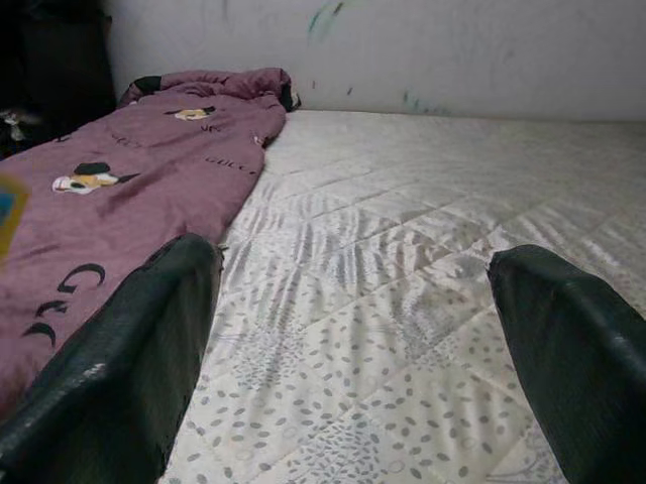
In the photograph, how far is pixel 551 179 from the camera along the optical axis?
2.733ft

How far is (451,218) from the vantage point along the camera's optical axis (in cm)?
65.1

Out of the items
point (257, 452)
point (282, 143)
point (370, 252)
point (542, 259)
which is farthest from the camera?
point (282, 143)

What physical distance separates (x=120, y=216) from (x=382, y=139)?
0.705 m

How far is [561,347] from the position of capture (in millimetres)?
74

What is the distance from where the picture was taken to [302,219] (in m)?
0.634

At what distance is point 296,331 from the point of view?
0.404 metres

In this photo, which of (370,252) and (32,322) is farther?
(370,252)

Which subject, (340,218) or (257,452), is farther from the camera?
(340,218)

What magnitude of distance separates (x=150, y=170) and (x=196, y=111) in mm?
496

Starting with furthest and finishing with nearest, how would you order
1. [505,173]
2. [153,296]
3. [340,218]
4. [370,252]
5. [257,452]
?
[505,173], [340,218], [370,252], [257,452], [153,296]

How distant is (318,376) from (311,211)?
34.9 cm

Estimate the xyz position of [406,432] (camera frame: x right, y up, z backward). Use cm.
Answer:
(6.2, -14.4, -30.6)

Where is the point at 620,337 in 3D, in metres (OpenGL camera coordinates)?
(0.045, -0.015, -0.063)

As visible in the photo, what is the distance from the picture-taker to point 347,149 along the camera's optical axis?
0.982 metres

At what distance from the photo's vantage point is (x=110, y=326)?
0.201 feet

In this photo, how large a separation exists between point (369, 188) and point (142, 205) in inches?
15.22

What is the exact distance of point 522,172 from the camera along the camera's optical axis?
0.866 metres

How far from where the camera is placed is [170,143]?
88.8cm

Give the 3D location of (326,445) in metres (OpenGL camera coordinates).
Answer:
(0.003, -0.149, -0.296)

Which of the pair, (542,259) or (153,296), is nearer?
(153,296)

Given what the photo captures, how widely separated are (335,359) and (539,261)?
11.97 inches

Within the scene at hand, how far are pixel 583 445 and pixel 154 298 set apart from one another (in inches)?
2.98
